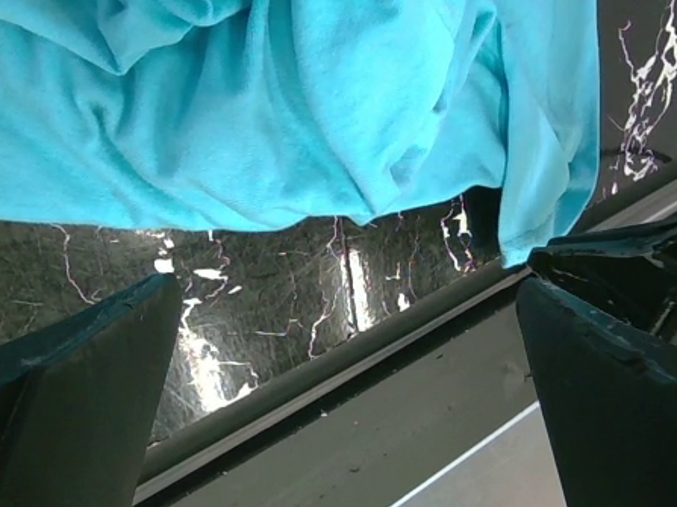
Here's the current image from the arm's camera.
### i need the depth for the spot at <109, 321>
It's 11.0 centimeters away.

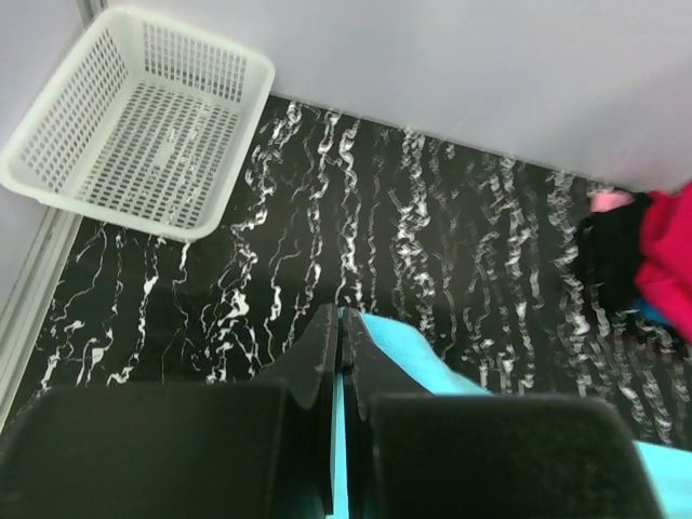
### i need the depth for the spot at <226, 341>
It's 58.2 centimeters away.

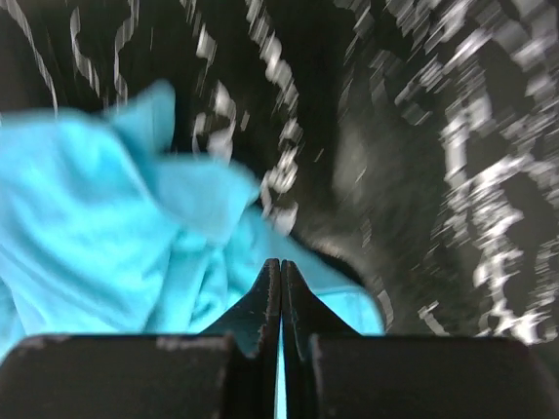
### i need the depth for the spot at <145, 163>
It's 20.6 centimeters away.

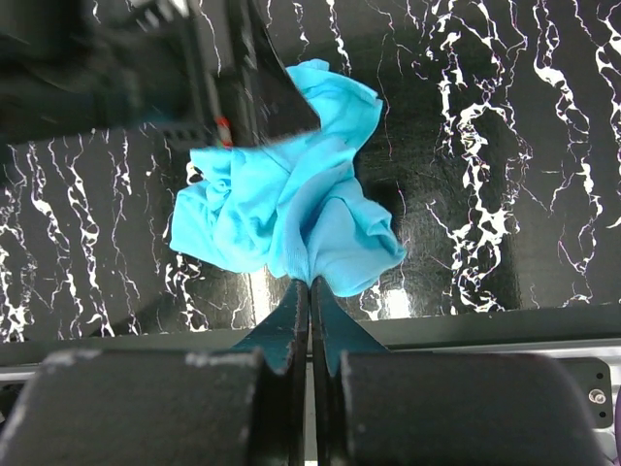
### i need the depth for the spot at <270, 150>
It's 34.9 centimeters away.

